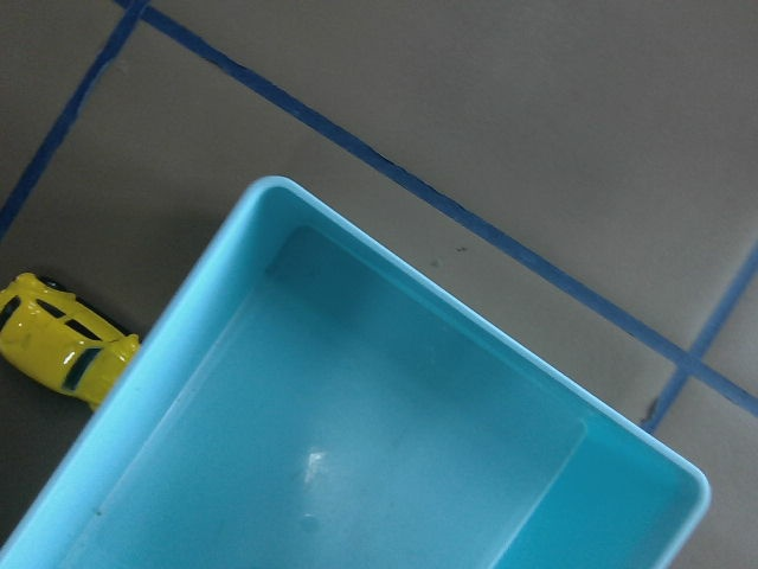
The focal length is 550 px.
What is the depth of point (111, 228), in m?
0.34
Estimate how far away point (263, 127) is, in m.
0.34
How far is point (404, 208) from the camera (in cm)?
34.5
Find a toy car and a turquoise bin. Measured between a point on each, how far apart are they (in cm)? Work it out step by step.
Toy car: at (56, 338), depth ≈ 29.8 cm
Turquoise bin: at (316, 414), depth ≈ 34.4 cm
Gap across the image ≈ 14.7 cm
Depth gap = 34.4 - 29.8 = 4.6 cm
Total distance = sqrt(gap across the image^2 + depth gap^2) = sqrt(14.7^2 + 4.6^2) = 15.4 cm
